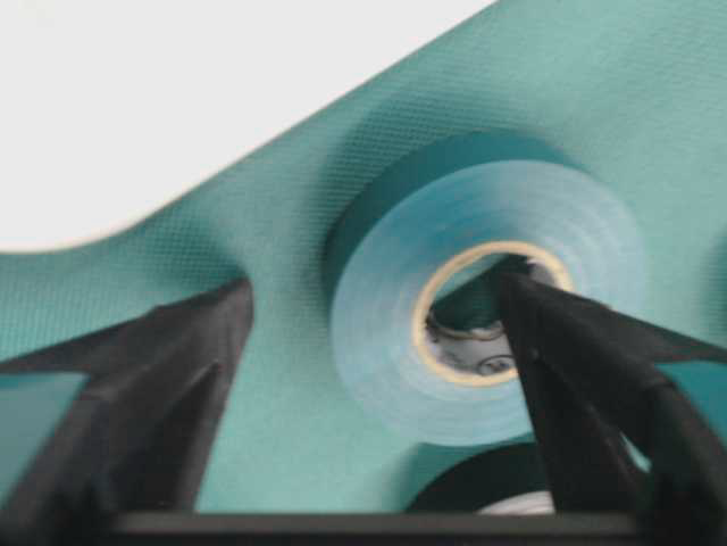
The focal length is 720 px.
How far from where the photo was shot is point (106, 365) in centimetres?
10.5

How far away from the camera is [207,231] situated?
0.156 meters

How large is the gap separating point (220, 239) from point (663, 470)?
0.100 meters

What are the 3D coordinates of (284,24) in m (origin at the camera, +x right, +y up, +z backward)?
(-0.010, 0.036, -0.107)

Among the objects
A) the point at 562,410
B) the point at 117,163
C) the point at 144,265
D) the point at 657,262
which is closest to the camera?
the point at 117,163

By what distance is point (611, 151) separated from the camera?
164 millimetres

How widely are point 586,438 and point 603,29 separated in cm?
8.3

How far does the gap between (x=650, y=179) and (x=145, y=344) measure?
12.0cm

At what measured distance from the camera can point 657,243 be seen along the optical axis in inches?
7.00

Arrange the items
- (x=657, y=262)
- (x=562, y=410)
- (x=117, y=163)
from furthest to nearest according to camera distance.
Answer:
(x=657, y=262), (x=562, y=410), (x=117, y=163)

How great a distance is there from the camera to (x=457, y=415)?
0.170 m

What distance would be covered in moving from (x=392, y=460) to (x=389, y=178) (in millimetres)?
83

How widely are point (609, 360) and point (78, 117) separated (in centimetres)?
9.1

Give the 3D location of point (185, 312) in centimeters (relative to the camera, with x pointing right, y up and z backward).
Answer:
(-3.1, -0.8, -13.5)

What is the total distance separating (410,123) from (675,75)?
60 millimetres

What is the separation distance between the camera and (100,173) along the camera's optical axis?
107mm

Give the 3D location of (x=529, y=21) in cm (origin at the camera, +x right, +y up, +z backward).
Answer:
(3.6, 5.0, -14.6)

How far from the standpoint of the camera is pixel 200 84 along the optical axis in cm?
10.8

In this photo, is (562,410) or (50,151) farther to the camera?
(562,410)

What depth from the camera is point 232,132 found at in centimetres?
10.7

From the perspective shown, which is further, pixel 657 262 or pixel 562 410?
pixel 657 262

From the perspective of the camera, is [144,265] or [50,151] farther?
[144,265]

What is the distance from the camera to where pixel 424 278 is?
0.498 ft
